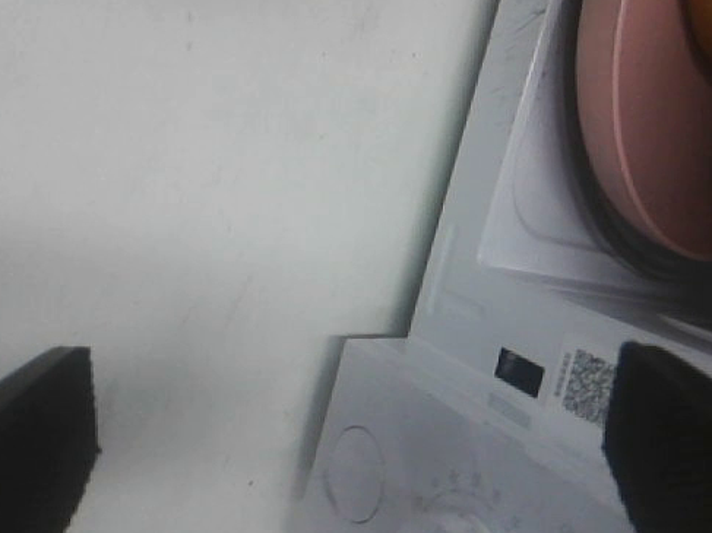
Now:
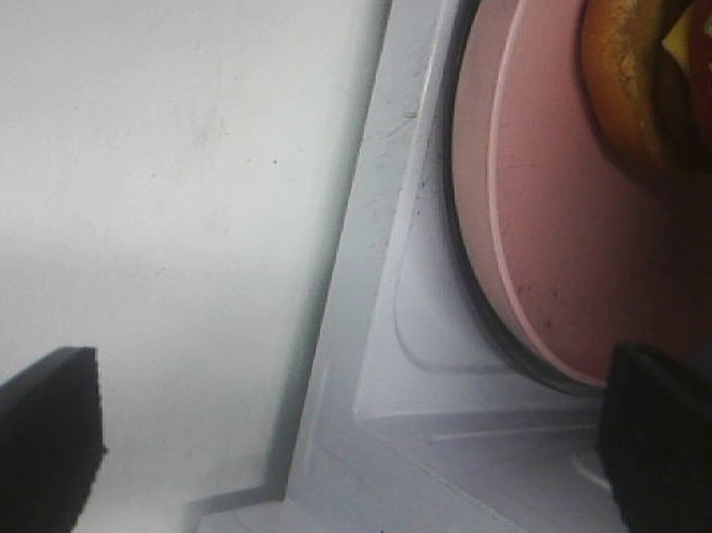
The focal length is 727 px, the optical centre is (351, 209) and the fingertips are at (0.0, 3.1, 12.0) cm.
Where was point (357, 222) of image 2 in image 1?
[484, 106]
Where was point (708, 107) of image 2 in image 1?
out of view
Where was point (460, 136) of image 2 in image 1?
[588, 25]
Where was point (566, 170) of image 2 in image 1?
[664, 76]
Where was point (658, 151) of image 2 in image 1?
out of view
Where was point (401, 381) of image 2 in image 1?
[515, 243]
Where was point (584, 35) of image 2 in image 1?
out of view
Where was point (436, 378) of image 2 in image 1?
[543, 246]
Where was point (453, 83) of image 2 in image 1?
out of view
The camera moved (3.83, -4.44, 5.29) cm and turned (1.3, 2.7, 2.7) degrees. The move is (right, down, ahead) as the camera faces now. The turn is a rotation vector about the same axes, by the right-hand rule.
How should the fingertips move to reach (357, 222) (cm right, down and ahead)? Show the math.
In image 1: (484, 106)
Lens distortion: small
Without the rotation = (484, 106) rotated by (-1.3, -2.7, -2.7) degrees = (444, 118)
Parallax in y = 118 - 222 = -104 px
Pixels from centre = 118 - 209 = -91 px
Depth = (focal length * move down - pixels from centre * move ahead) / parallax = (727 * (-4.44) - (-91) * 5.29) / (-104) = (-3227.88 - (-481.39)) / (-104) = -2746.49 / (-104) = 26.4 cm
Right of the camera = (x - centre x) * depth / focal length = (357 - 351) * 26.4 / 727 = 0.2 cm
Down from the camera = (y - centre y) * depth / focal length = (222 - 209) * 26.4 / 727 = 0.5 cm
Offset = (right, down, depth) - fingertips = (0.2, 0.5, 26.4) - (0.0, 3.1, 12.0) = (0.2, -2.6, 14.4) cm
Is that point where the fingertips would close? no
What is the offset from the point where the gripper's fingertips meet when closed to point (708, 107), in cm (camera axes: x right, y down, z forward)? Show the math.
In image 1: out of view, so can't triangulate
Depth by eye: about 24.9 cm
Right of the camera = (x - centre x) * depth / focal length = (708 - 351) * 24.9 / 727 = 12.2 cm
Down from the camera = (y - centre y) * depth / focal length = (107 - 209) * 24.9 / 727 = -3.5 cm
Offset = (right, down, depth) - fingertips = (12.2, -3.5, 24.9) - (0.0, 3.1, 12.0) = (12.2, -6.6, 12.9) cm
Is that point where the fingertips would close? no
